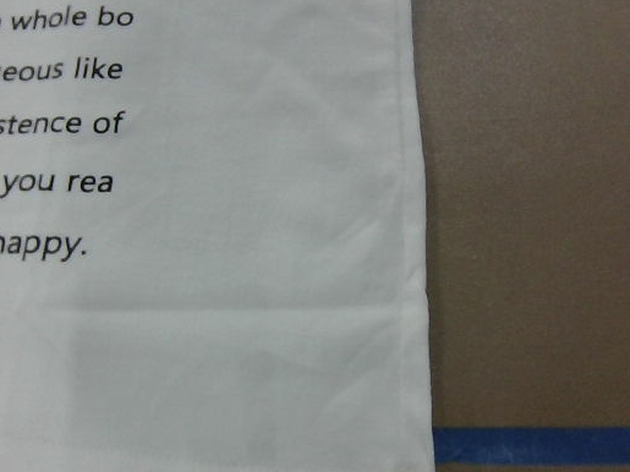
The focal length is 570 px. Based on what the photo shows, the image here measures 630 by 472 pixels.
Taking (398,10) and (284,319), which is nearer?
(284,319)

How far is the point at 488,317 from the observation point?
17.0cm

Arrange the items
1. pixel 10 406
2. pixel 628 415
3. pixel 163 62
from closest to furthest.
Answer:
pixel 628 415
pixel 10 406
pixel 163 62

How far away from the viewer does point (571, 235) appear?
0.173 m

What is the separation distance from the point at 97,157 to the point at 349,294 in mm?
102

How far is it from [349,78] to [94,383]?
0.130 m

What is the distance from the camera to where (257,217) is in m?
0.188

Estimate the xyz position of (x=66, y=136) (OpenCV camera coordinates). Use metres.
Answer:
(-0.089, -0.036, 0.204)

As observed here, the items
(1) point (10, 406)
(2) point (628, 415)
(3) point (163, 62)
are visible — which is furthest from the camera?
(3) point (163, 62)

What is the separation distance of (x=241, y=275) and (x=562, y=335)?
3.91 inches

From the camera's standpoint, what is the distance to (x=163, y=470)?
17.0cm

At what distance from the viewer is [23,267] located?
19.3 centimetres

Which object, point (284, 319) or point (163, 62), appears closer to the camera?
point (284, 319)

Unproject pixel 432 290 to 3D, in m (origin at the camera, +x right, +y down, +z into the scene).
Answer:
(0.036, 0.017, 0.175)

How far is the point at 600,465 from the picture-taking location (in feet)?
0.511

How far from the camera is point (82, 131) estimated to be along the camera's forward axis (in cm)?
20.4

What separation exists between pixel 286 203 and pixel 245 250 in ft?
0.067

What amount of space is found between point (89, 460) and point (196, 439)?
0.033 meters

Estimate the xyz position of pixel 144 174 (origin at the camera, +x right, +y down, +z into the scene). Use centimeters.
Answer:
(-5.9, -2.1, 19.7)

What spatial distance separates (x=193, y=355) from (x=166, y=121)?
8.2 centimetres

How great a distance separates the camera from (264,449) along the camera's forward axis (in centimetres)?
16.7

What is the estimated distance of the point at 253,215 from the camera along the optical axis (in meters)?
0.188

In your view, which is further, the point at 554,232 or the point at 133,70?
the point at 133,70
